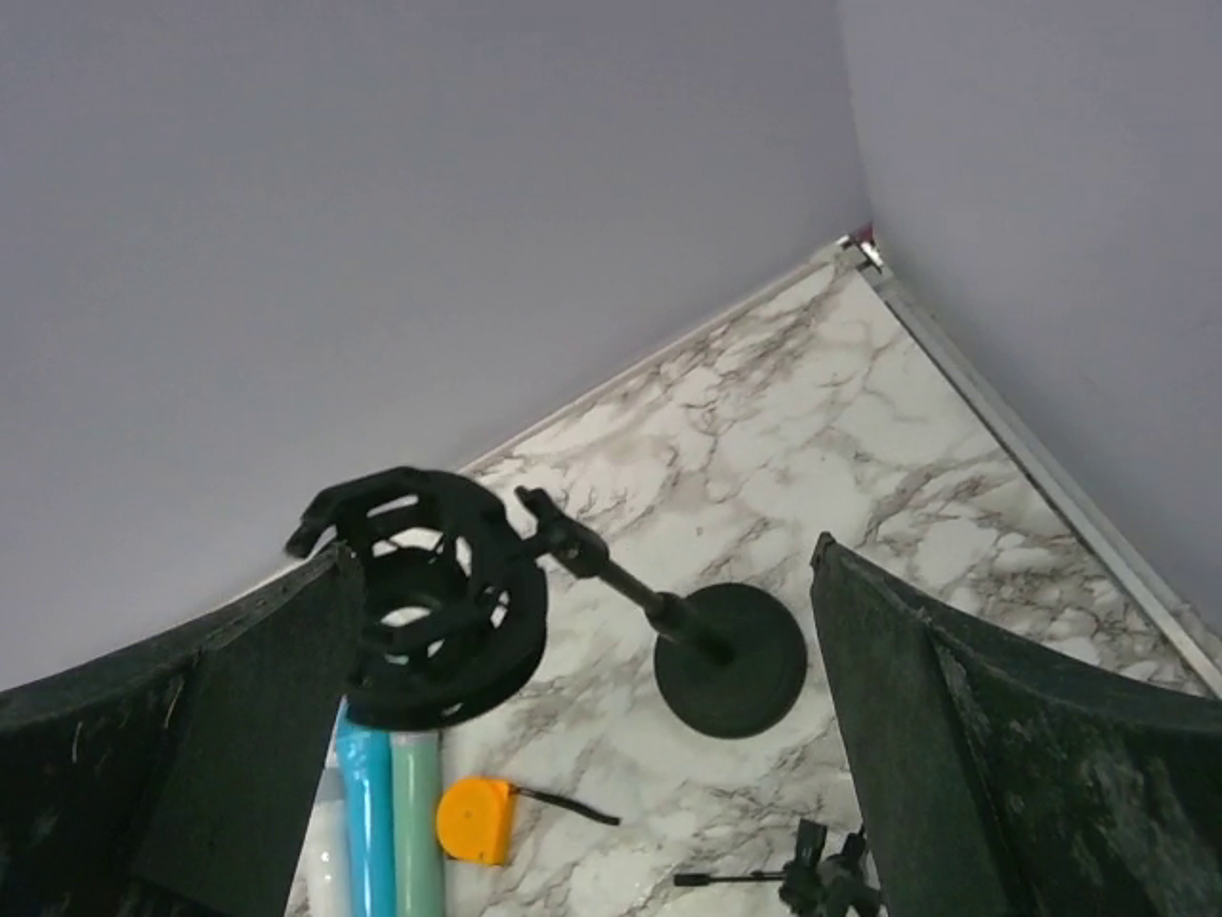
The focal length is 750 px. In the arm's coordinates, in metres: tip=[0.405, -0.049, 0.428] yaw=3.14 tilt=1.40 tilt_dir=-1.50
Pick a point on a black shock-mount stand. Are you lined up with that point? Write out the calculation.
Black shock-mount stand: at (434, 669)
Going straight down, the gripper lands at: (850, 784)
Gap right in the image: about -0.099 m
Gap up in the image: about 0.010 m
Image right, in the arm's axes = (cos(yaw), sin(yaw)) = (cos(3.14), sin(3.14)) = (-1.000, 0.002)
Image up, in the arm's axes = (-sin(yaw), cos(yaw)) = (-0.002, -1.000)
Move = gap right * image right + gap up * image up = -0.099 * (-1.000, 0.002) + 0.010 * (-0.002, -1.000) = (0.099, -0.010) m
New position = tip + move = (0.405, -0.049) + (0.099, -0.010) = (0.504, -0.059) m
Length of the move = sqrt(0.099^2 + (-0.010)^2) = 0.100 m
Lined up (within 0.02 m)? 0.100 >= 0.02, so no
